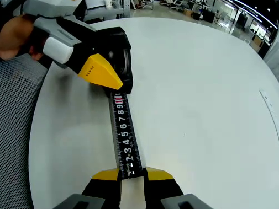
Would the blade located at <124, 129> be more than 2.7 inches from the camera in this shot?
Yep.
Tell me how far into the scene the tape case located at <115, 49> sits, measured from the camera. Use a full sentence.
In camera coordinates, the tape case located at <115, 49> has a depth of 5.2 inches.
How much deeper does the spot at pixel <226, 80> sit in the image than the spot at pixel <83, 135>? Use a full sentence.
Behind the spot at pixel <83, 135>, at a greater camera distance, sits the spot at pixel <226, 80>, by 3.0 inches.
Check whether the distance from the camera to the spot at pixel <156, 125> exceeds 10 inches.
Nope.
